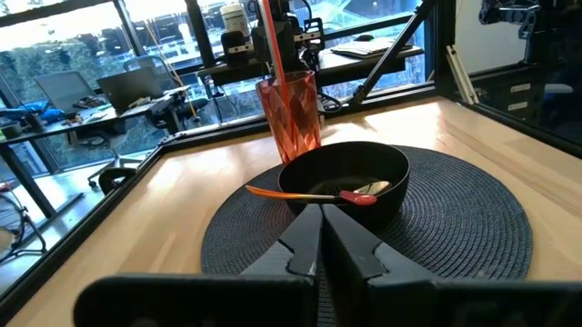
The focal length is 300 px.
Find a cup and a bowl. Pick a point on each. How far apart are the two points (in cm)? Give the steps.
Cup: at (294, 122), depth ≈ 43.7 cm
Bowl: at (338, 167), depth ≈ 44.1 cm
Gap across the image ≈ 9.5 cm
Depth gap = 44.1 − 43.7 = 0.4 cm
Straight-line distance = √(gap across the image² + depth gap²) = √(9.5² + 0.4²) = 9.5 cm
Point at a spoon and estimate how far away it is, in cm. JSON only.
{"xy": [362, 196], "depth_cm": 29.8}
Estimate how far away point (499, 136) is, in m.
0.475
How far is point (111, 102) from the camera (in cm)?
222.5
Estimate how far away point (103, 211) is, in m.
0.510
